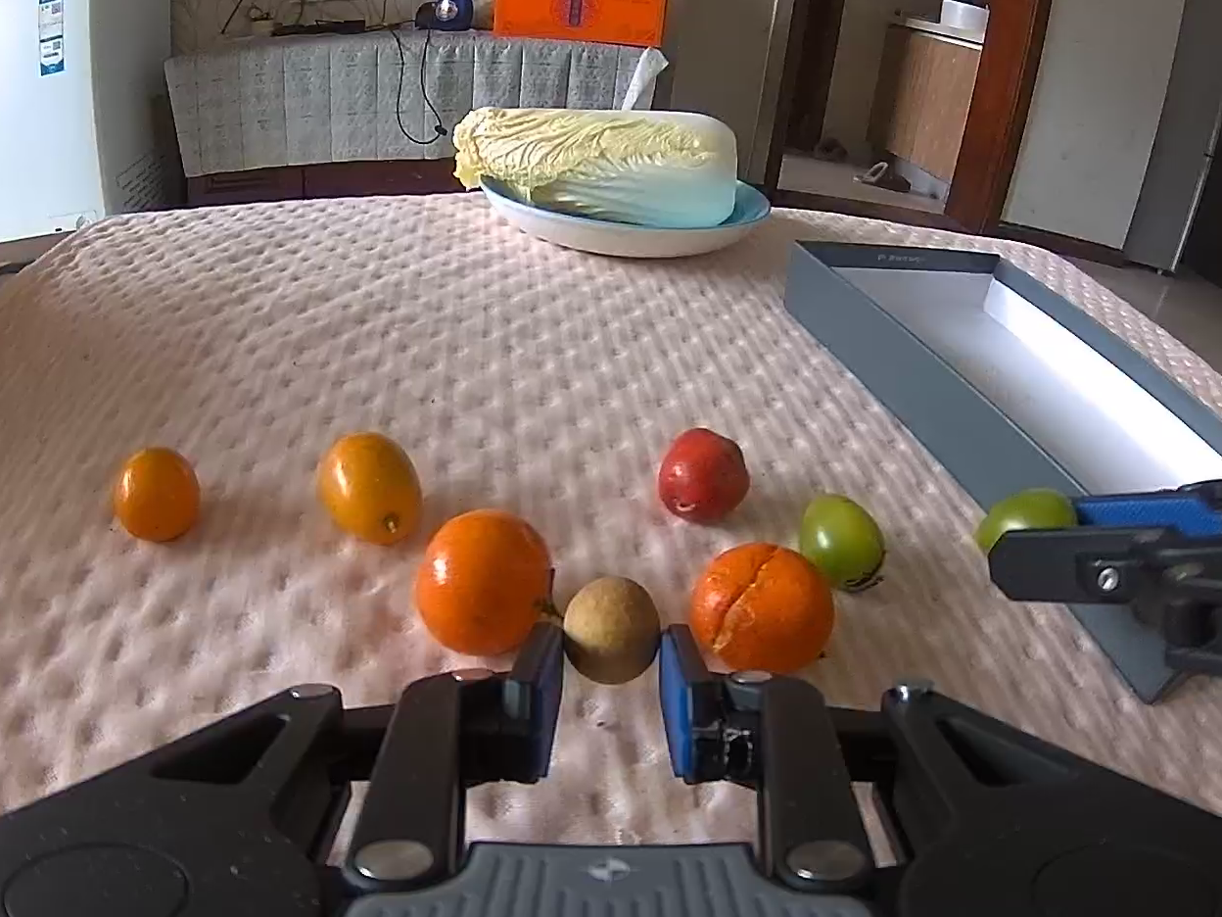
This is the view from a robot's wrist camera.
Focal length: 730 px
Input: Not the length, the width: how wide is the red fruit seen at (x=703, y=478)? [meters] Use a full sentence.
Output: Side to side, the width of the red fruit seen at (x=703, y=478) is about 0.031m.
Input: Work out how far the long grey-rimmed box seen at (x=1018, y=394) is from the camera's viewpoint. [meters] Use a full sentence.
Output: From the viewpoint of this photo, the long grey-rimmed box seen at (x=1018, y=394) is 0.365m away.
Input: How far away does the red fruit seen at (x=703, y=478) sit from the point where this was shot? [meters] Use a full sentence.
Output: Measured from the camera, the red fruit seen at (x=703, y=478) is 0.242m away.
Input: What's the range from the camera to the pink quilted cover seen at (x=13, y=646)? [meters] Use a full sentence.
Output: The pink quilted cover seen at (x=13, y=646) has a depth from the camera of 0.167m.
